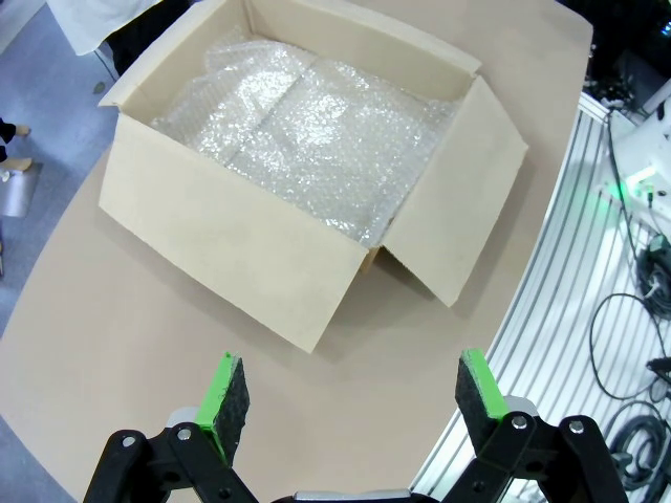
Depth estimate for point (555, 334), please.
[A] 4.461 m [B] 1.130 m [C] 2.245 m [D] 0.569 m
[D] 0.569 m

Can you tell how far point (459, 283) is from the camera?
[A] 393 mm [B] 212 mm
[A] 393 mm

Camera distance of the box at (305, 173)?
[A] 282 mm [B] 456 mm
[B] 456 mm

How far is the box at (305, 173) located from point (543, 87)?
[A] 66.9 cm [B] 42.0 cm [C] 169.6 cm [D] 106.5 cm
[B] 42.0 cm

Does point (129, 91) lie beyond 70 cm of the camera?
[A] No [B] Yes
[A] No

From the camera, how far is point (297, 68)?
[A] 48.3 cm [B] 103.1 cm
[A] 48.3 cm

